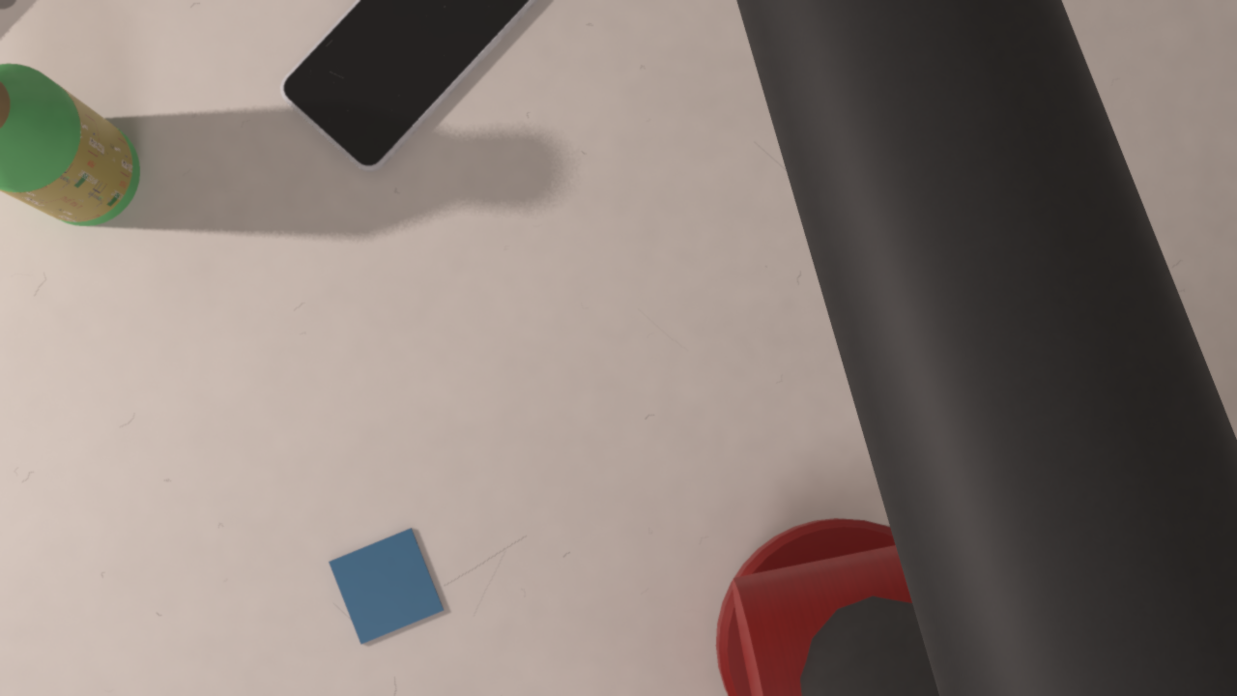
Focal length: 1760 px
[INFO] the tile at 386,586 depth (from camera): 90.6 centimeters
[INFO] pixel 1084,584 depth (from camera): 33.0 centimeters
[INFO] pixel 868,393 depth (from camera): 38.0 centimeters
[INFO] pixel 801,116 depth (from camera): 40.4 centimeters
